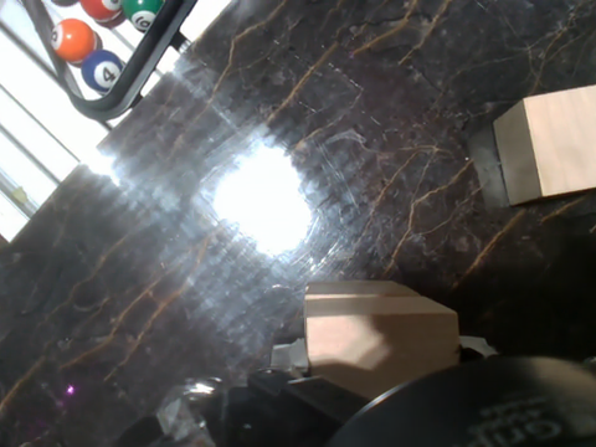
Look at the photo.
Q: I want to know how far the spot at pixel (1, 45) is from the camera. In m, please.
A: The camera is 0.350 m from the spot at pixel (1, 45).
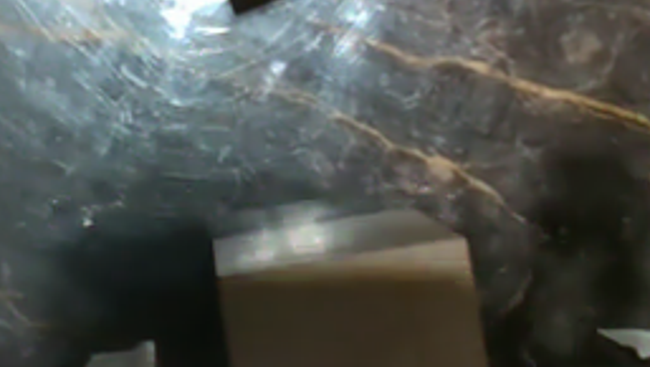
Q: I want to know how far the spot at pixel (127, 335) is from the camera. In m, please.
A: The camera is 0.267 m from the spot at pixel (127, 335).
